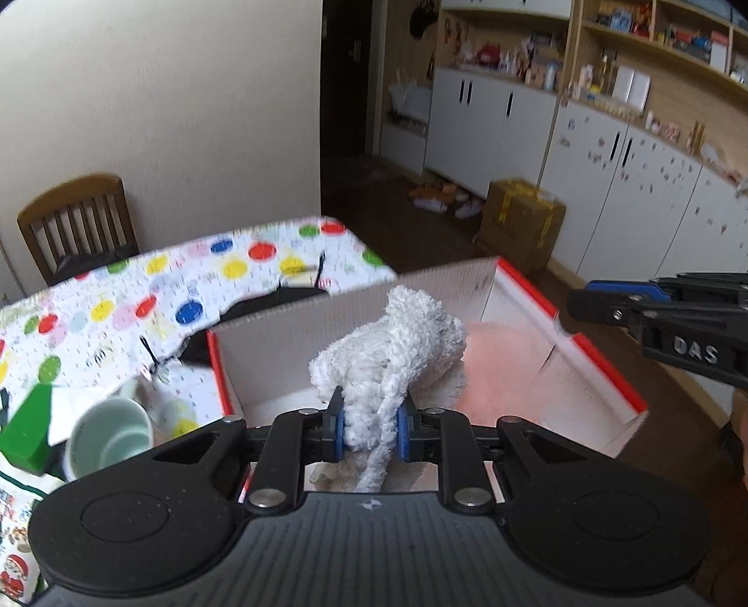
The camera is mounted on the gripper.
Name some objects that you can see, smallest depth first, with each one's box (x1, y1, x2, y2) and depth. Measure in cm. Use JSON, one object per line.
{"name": "white mug", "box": [63, 379, 155, 481], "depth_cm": 22.2}
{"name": "white box", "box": [209, 259, 647, 457], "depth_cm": 27.3}
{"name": "white cabinet", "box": [577, 127, 701, 280], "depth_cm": 107.9}
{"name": "white box", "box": [611, 65, 635, 103], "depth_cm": 112.3}
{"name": "white cabinet", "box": [540, 102, 628, 272], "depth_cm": 129.8}
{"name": "brown cardboard box", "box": [525, 65, 547, 88], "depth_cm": 150.3}
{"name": "brown cardboard box", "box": [476, 180, 566, 274], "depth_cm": 155.2}
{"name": "white cabinet", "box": [492, 84, 556, 184], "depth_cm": 157.3}
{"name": "white cabinet", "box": [425, 69, 510, 198], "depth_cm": 186.9}
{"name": "white plastic bag", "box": [389, 81, 432, 124], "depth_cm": 236.8}

